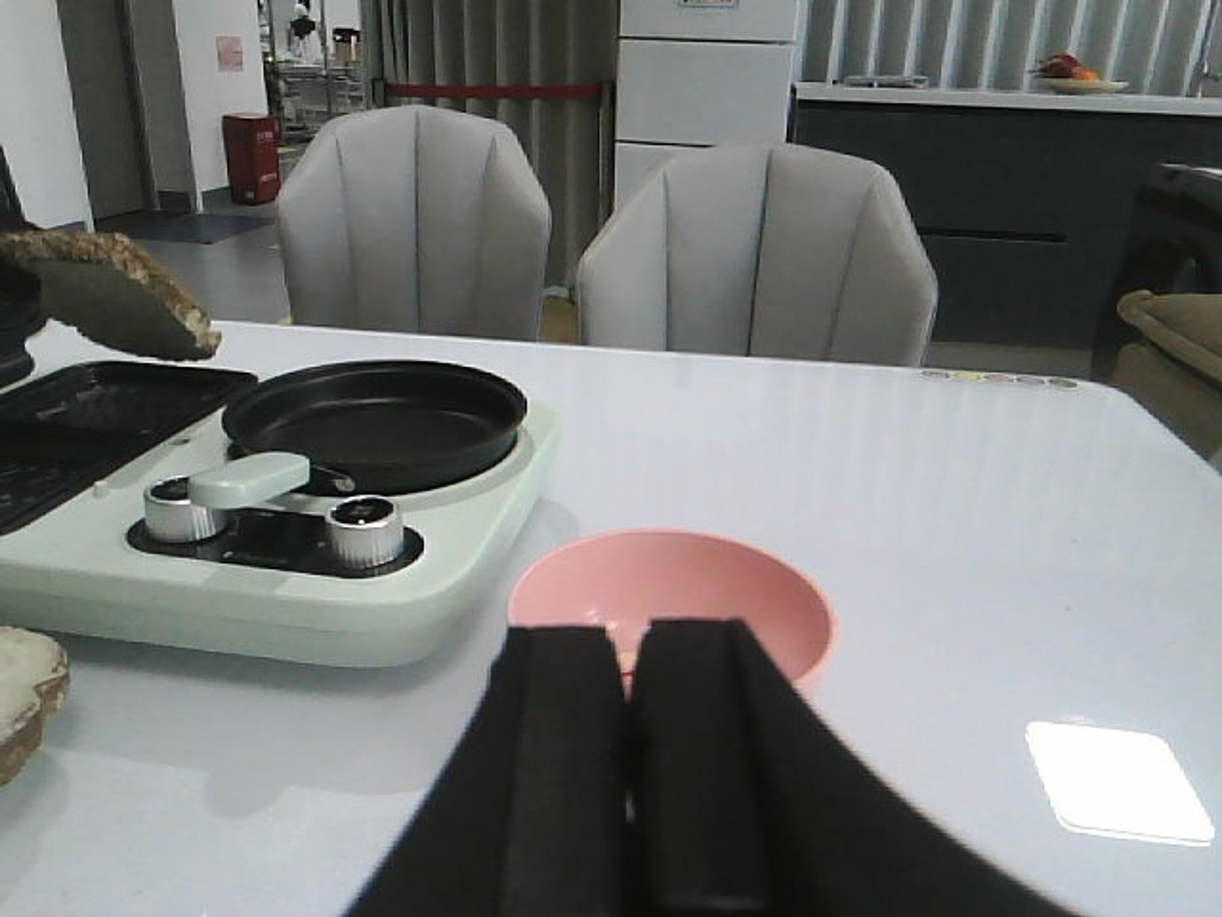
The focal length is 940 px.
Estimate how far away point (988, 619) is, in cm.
49.3
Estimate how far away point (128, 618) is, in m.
0.40
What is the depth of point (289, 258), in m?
1.68
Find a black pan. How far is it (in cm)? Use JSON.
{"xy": [384, 425], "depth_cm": 56.3}
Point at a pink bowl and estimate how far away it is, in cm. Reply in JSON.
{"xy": [617, 581], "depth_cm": 42.8}
